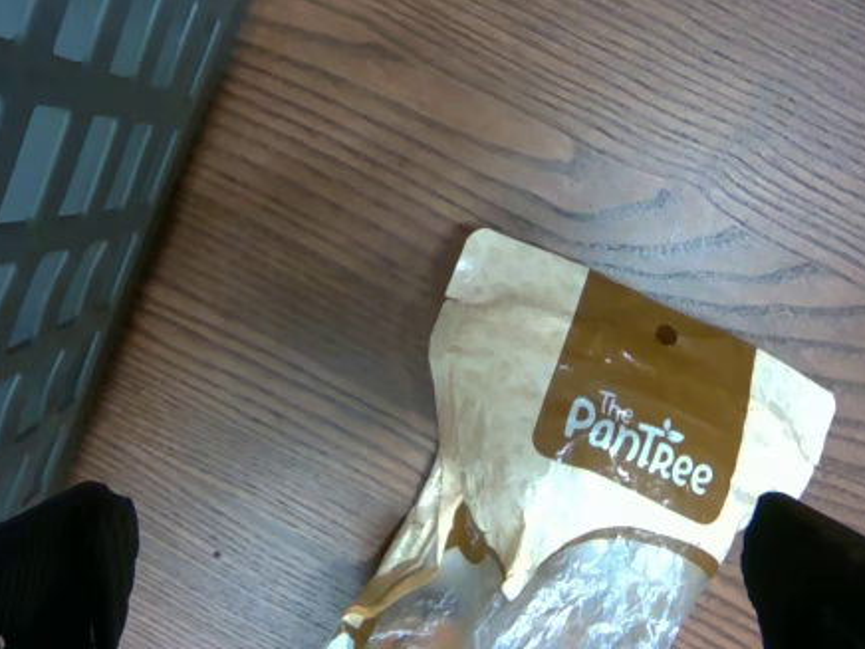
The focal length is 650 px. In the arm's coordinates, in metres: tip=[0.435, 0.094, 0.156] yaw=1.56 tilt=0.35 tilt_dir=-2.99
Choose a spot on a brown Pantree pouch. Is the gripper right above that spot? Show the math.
Brown Pantree pouch: pixel (625, 421)
Going straight down, the gripper lands at: (450, 350)
Error right in the picture ≈ 0.058 m
Error up in the picture ≈ -0.020 m
Picture right, in the arm's axes = (cos(yaw), sin(yaw)) = (cos(1.56), sin(1.56)) = (0.011, 1.000)
Picture up, in the arm's axes = (-sin(yaw), cos(yaw)) = (-1.000, 0.011)
Move = error right × picture right + error up × picture up = 0.058 × (0.011, 1.000) + (-0.020) × (-1.000, 0.011) = (0.021, 0.058) m
New position = tip + move = (0.435, 0.094) + (0.021, 0.058) = (0.456, 0.152) m
Length of the move = √(0.021² + 0.058²) = 0.062 m
Lined up (within 0.02 m)? 0.062 ≥ 0.02, so no
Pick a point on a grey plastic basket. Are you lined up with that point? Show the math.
Grey plastic basket: pixel (14, 54)
Going straight down, the gripper lands at: (450, 350)
Error right in the picture ≈ -0.075 m
Error up in the picture ≈ 0.072 m
Picture right, in the arm's axes = (cos(yaw), sin(yaw)) = (cos(1.56), sin(1.56)) = (0.011, 1.000)
Picture up, in the arm's axes = (-sin(yaw), cos(yaw)) = (-1.000, 0.011)
Move = error right × picture right + error up × picture up = -0.075 × (0.011, 1.000) + 0.072 × (-1.000, 0.011) = (-0.073, -0.074) m
New position = tip + move = (0.435, 0.094) + (-0.073, -0.074) = (0.362, 0.020) m
Length of the move = √((-0.073)² + (-0.074)²) = 0.104 m
Lined up (within 0.02 m)? 0.104 ≥ 0.02, so no
